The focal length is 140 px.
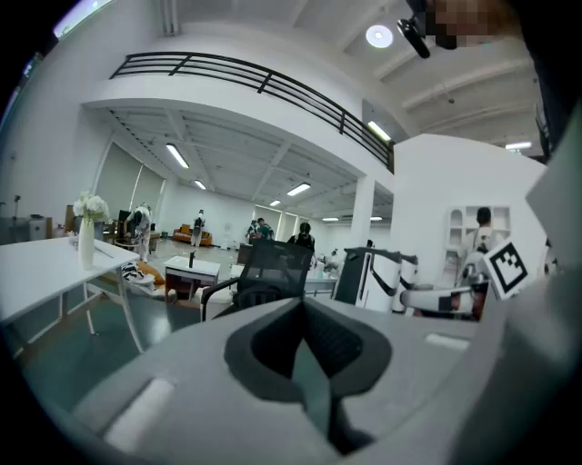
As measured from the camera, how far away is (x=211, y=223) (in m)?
5.361

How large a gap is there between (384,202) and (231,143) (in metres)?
4.688

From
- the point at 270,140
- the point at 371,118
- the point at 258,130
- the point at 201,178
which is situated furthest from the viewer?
the point at 201,178

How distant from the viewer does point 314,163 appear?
2805 mm

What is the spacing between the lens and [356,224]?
2.385 m

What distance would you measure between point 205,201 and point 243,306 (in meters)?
6.227

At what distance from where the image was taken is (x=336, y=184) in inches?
145.24

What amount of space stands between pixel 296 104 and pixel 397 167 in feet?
8.644

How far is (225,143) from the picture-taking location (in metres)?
2.466

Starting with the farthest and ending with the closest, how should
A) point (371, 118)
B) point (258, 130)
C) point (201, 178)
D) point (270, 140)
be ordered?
point (201, 178) → point (371, 118) → point (270, 140) → point (258, 130)

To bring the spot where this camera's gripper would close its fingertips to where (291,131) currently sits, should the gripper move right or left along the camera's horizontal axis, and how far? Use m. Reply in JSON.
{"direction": "left", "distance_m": 0.081}

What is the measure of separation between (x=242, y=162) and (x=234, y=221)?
3167 mm

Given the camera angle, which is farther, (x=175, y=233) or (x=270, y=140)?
(x=175, y=233)

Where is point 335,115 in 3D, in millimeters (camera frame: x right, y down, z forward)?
(768, -2301, 2219)

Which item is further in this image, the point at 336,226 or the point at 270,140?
the point at 336,226

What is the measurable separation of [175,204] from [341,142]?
6.443m

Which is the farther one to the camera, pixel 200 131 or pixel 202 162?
pixel 202 162

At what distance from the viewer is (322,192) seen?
14.521 feet

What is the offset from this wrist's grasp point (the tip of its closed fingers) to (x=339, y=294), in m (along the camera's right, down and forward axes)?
(0.586, 0.836, 1.641)

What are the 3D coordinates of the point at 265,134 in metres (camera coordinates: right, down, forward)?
(-0.560, -1.704, 2.117)

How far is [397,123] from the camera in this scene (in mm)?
3041

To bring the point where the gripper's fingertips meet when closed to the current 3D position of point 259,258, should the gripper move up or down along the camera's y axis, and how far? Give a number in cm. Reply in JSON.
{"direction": "down", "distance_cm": 17.1}

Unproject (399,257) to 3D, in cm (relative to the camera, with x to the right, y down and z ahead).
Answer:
(128.2, 33.7, 146.2)

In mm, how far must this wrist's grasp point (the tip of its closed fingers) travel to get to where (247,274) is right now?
1007

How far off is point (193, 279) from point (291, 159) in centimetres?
284.6

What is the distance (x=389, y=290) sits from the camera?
1367 mm

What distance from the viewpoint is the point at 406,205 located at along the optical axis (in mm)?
2393
